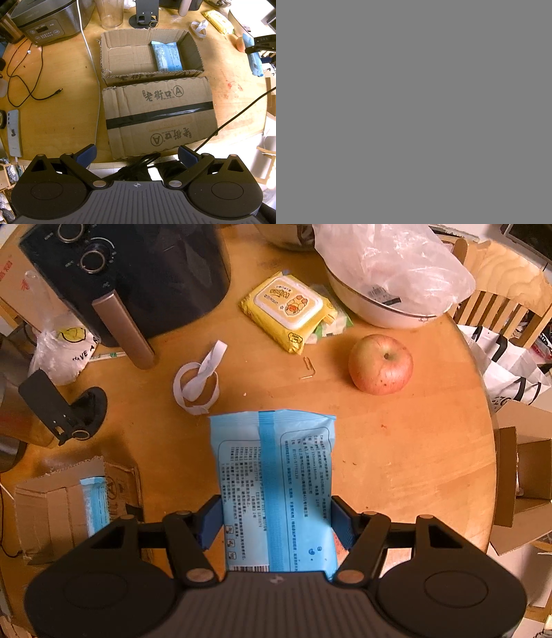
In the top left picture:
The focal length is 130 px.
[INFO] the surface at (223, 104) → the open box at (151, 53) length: 11 in
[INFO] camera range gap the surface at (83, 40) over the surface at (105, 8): 3 in
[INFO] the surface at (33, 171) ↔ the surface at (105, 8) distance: 14 in
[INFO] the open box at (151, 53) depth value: 13 in
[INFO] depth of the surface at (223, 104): 13 in
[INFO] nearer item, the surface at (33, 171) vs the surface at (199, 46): the surface at (33, 171)
